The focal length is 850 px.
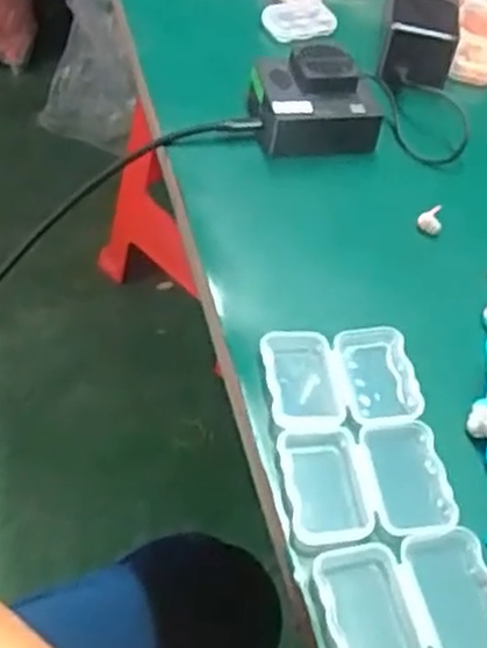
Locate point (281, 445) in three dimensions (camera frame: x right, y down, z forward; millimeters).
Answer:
(19, 56, 413)

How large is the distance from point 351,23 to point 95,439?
2.602 ft

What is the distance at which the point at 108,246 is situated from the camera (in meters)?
1.434

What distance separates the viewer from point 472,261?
51.4cm

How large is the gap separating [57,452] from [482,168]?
901 mm

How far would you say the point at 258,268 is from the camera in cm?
49.4

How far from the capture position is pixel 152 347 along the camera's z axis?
1.369 m

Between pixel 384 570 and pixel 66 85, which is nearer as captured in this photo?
pixel 384 570

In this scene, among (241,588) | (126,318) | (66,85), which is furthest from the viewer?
(66,85)

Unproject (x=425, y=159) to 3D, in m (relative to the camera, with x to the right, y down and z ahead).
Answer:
(0.125, -0.112, 0.565)

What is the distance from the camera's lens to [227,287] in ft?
1.578

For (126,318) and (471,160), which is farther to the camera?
(126,318)

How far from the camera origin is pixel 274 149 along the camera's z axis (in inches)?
21.87

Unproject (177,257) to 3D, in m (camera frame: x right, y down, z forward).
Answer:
(-0.103, -0.107, 1.338)

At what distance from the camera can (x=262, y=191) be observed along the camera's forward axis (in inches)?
21.27

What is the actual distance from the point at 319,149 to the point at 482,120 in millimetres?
144

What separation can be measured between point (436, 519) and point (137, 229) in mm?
1036

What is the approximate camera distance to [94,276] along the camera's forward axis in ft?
4.626

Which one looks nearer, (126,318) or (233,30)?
(233,30)

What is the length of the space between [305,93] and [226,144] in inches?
2.48

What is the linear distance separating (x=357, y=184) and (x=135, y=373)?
857mm

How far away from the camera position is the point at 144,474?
1.290 m

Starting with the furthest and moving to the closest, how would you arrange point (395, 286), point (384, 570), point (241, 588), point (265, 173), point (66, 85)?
1. point (66, 85)
2. point (241, 588)
3. point (265, 173)
4. point (395, 286)
5. point (384, 570)
